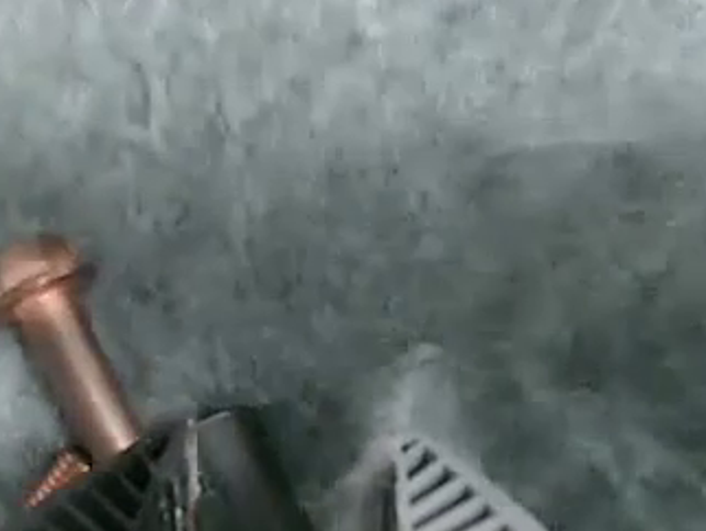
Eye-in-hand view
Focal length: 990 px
Input: Tell me the distance between the bolt at pixel (x=64, y=356) and pixel (x=610, y=415). Report lengths in m. Round it. Tell me briefly.
Output: Estimated: 0.08m.
Input: Quick one: depth of pixel (x=610, y=415) (m)? Round it. Tell me briefly.
Output: Approximately 0.15m.
Input: In this picture, how far from the camera is the bolt at pixel (x=64, y=356) (m)? Round it. Tell me briefly.
Output: Estimated at 0.16m.
